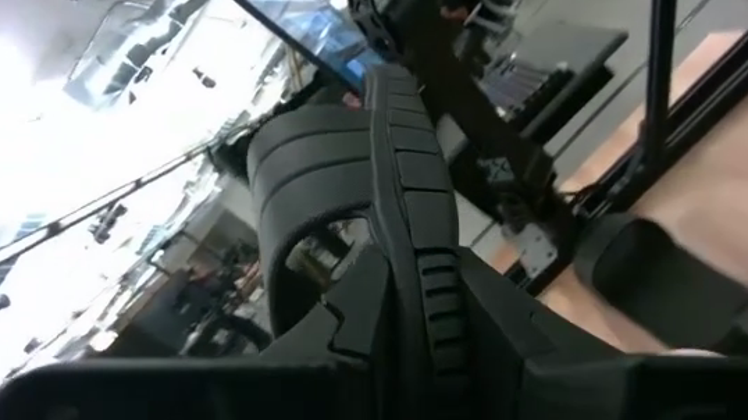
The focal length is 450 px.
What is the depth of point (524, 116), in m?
0.936
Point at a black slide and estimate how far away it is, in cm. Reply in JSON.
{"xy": [693, 306], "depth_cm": 39.9}
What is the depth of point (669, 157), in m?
0.587
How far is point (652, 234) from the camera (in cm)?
47.7
